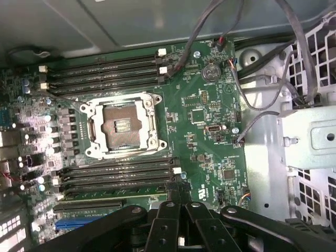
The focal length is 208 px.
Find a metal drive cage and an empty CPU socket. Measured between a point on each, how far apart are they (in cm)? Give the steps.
Metal drive cage: pixel (310, 137), depth ≈ 16.3 cm
Empty CPU socket: pixel (122, 126), depth ≈ 25.5 cm
Offset across the image ≈ 16.9 cm
Depth offset = 25.5 - 16.3 = 9.2 cm
Distance = √(offset across the image² + depth offset²) = √(16.9² + 9.2²) = 19.2 cm
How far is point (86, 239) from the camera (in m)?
0.078
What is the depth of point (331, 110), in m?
0.160
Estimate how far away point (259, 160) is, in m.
0.263
